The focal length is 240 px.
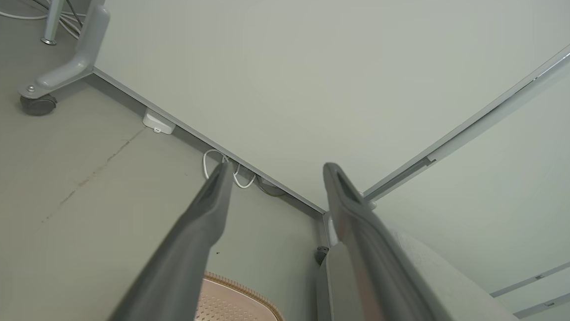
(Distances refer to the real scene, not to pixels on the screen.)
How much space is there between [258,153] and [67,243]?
522 millimetres

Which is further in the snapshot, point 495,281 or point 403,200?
point 495,281

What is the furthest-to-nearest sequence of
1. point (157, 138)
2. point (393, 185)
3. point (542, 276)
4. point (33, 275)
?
point (542, 276) > point (393, 185) > point (157, 138) > point (33, 275)

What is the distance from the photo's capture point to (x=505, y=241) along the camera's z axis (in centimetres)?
104.8

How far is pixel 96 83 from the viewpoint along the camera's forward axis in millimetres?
717

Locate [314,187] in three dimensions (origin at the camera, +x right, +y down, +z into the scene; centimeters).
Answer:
(11.0, 10.0, 90.5)

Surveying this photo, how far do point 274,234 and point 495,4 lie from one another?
863 mm

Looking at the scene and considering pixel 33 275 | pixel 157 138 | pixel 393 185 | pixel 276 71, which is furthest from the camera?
pixel 393 185

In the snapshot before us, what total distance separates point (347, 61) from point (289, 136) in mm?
278

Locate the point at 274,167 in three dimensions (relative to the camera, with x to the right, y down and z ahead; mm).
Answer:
(-39, 24, 853)

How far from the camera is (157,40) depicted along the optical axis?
60.8 centimetres

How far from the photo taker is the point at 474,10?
536 millimetres

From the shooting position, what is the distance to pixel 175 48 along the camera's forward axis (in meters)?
0.62

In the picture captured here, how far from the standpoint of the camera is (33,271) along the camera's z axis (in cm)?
39.2

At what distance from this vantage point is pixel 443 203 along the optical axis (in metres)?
0.93

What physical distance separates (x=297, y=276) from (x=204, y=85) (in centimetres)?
64.7

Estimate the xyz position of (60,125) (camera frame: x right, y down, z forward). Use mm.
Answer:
(-547, -84, 570)

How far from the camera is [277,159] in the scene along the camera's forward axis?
82.8 cm

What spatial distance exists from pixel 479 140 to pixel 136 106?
43.53 inches

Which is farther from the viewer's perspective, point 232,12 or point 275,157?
point 275,157

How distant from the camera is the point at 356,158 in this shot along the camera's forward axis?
0.82 m

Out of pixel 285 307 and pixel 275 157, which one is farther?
pixel 275 157

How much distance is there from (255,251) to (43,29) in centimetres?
95.5
